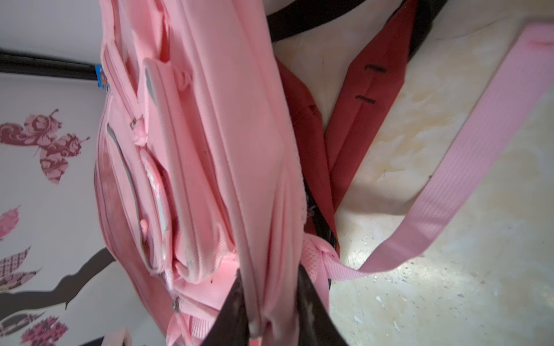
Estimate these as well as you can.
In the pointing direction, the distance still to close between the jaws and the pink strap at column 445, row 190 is 7.1 centimetres.
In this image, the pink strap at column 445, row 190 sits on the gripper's right.
